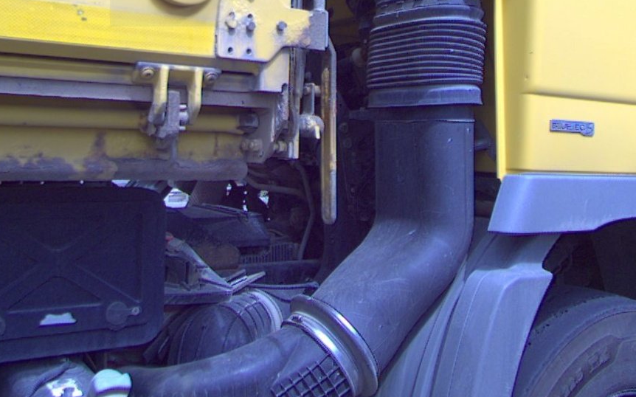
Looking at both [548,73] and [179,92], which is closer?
[179,92]

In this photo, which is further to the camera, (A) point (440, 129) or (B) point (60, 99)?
(A) point (440, 129)

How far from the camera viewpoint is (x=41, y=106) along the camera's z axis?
1.06 m

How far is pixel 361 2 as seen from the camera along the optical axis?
195cm

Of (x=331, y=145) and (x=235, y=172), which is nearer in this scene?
(x=331, y=145)

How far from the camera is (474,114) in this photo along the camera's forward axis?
182 centimetres

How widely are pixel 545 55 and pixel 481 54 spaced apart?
219mm

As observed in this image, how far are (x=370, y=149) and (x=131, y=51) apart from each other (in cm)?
64

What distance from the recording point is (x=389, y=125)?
1707 millimetres

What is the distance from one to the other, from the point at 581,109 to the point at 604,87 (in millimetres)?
77

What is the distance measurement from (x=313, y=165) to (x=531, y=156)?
2.37ft

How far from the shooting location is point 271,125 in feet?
8.74

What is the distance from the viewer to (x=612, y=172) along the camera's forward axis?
5.93 ft

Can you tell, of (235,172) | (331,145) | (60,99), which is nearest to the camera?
(60,99)

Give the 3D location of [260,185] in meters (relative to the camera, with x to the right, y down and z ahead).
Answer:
(-0.22, -0.05, 2.70)

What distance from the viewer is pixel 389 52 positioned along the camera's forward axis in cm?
163

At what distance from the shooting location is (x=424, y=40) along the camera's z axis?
5.25 feet

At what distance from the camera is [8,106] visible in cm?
103

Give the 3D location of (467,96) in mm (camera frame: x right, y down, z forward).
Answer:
(333, -223, 1658)

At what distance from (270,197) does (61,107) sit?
1746 mm

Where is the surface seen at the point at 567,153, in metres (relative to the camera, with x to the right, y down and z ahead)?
(0.53, -0.10, 1.63)

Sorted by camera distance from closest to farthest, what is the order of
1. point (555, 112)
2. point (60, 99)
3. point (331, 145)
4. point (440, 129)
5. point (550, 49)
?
point (60, 99) < point (550, 49) < point (440, 129) < point (555, 112) < point (331, 145)

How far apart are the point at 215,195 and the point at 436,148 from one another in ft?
5.65
